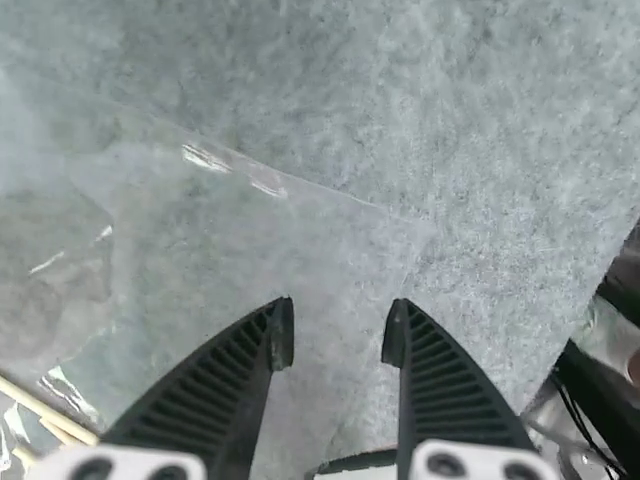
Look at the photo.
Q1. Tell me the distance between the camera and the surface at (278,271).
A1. Approximately 22.2cm.

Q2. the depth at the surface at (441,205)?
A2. 20.9cm.

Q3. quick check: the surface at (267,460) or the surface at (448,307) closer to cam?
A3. That would be the surface at (448,307).

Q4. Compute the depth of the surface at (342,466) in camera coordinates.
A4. Roughly 25.8cm from the viewpoint.

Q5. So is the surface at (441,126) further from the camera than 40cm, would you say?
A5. No

